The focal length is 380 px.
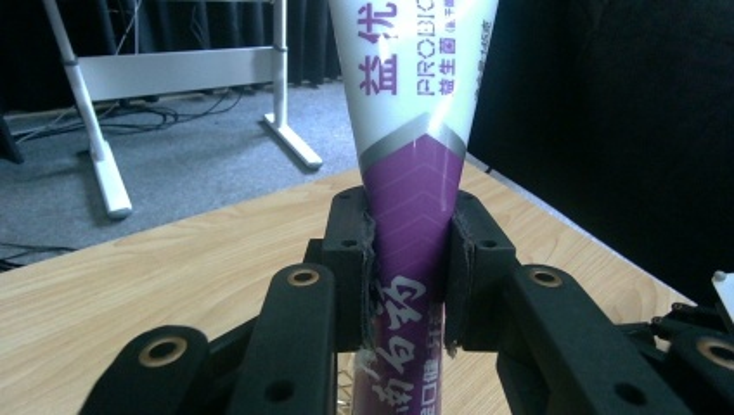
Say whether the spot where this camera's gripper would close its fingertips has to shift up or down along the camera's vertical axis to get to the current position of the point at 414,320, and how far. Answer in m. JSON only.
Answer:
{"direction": "down", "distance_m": 0.026}

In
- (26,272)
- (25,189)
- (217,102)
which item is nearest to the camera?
(26,272)

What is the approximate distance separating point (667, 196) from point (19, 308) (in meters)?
1.35

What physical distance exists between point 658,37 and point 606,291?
935 millimetres

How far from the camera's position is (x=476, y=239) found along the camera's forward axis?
0.08m

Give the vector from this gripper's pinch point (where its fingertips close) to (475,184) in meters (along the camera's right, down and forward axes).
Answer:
(0.150, -0.037, 0.446)

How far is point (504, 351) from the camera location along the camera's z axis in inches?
3.11

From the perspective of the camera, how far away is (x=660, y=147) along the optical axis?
1.03 metres

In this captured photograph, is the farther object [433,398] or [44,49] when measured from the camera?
[44,49]

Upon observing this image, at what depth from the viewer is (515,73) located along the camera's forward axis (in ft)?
4.43

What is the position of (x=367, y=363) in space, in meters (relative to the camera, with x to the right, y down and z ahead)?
(0.000, 0.041, 0.098)

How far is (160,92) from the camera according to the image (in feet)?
4.77

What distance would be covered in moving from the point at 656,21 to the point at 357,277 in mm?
1287

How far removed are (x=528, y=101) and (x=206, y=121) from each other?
1475 mm

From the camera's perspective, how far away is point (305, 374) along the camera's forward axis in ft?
0.17

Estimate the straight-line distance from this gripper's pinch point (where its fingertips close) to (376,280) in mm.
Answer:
26

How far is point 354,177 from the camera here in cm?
52.7

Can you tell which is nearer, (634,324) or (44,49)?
(634,324)

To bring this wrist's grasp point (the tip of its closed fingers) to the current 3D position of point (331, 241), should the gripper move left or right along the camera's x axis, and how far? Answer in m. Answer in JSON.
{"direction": "left", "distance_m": 0.017}

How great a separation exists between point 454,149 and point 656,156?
125.4cm

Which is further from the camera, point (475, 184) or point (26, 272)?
point (475, 184)

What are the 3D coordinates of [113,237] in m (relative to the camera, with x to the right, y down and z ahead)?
(-0.813, 0.096, 1.196)

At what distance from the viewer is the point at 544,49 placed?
1.24 m

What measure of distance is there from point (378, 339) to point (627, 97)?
4.210 ft

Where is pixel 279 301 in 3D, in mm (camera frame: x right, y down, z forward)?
(-15, 16, 66)

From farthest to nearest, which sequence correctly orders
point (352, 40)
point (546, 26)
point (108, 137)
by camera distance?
point (108, 137) > point (546, 26) > point (352, 40)

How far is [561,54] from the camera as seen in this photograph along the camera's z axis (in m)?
1.20
